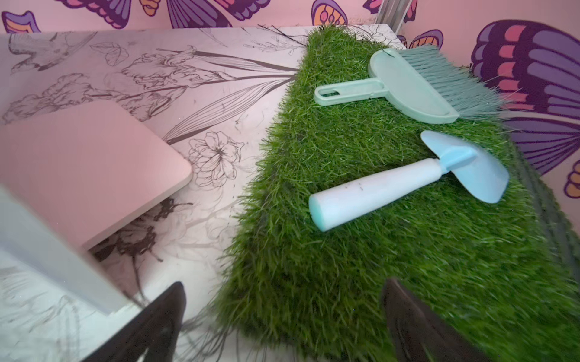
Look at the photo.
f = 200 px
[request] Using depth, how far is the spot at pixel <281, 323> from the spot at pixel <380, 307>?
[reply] 6.2 centimetres
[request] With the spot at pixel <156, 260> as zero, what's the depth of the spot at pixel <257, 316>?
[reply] -3.7 centimetres
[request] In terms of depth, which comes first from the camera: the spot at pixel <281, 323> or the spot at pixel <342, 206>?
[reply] The spot at pixel <281, 323>
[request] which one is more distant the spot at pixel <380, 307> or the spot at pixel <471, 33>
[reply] The spot at pixel <471, 33>
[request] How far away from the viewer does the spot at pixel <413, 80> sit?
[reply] 22.9 centimetres
